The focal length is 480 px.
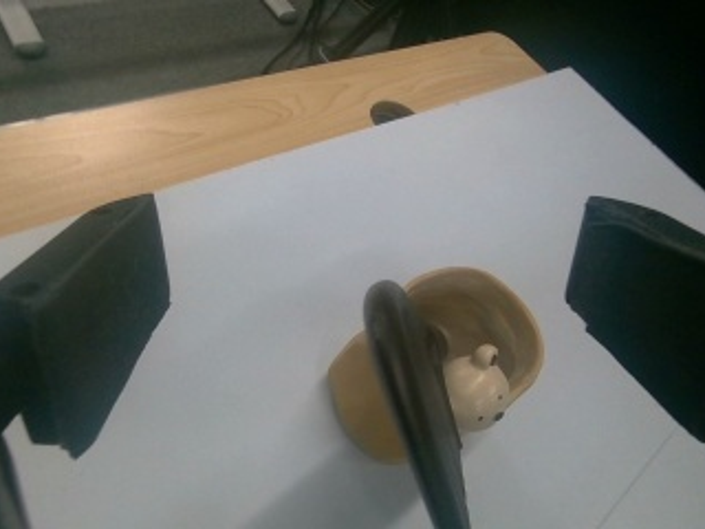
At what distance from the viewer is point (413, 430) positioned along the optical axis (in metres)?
0.066

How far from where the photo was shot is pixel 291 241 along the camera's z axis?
0.303 metres

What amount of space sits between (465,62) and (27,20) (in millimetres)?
1199

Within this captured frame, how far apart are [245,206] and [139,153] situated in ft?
0.297

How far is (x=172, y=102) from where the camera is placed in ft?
1.188

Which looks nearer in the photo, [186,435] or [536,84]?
[186,435]

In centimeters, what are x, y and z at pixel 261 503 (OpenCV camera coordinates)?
(-4.3, 11.1, 22.0)

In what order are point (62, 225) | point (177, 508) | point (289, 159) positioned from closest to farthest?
point (177, 508)
point (62, 225)
point (289, 159)

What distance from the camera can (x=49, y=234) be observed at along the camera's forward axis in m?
0.256

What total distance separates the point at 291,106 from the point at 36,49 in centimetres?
109.6

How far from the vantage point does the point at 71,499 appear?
0.197 meters

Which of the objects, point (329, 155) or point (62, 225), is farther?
point (329, 155)

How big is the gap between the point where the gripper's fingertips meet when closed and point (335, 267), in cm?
19.6

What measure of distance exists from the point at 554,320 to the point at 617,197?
6.88 inches

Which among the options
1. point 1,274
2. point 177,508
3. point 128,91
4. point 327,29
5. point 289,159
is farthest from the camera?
point 327,29

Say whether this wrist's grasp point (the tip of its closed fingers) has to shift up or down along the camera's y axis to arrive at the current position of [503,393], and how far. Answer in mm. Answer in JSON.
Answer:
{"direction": "down", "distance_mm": 51}

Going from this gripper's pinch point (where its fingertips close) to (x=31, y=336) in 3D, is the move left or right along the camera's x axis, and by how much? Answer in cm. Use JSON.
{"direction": "left", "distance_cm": 4.1}

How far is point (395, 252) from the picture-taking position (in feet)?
1.065

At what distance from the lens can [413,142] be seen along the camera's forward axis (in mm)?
393

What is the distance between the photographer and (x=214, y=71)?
1317mm

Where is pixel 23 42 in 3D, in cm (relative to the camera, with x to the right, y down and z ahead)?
(-79.3, -53.3, 111.6)

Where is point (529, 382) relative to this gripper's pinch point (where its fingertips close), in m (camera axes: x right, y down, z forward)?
(0.075, 0.056, 0.101)

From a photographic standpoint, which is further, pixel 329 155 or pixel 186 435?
pixel 329 155

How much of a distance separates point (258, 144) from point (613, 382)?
0.994 ft

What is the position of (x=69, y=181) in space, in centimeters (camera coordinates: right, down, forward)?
(-18.1, -5.3, 29.8)

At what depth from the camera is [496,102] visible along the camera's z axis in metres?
0.462

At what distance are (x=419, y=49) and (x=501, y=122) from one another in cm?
13.5
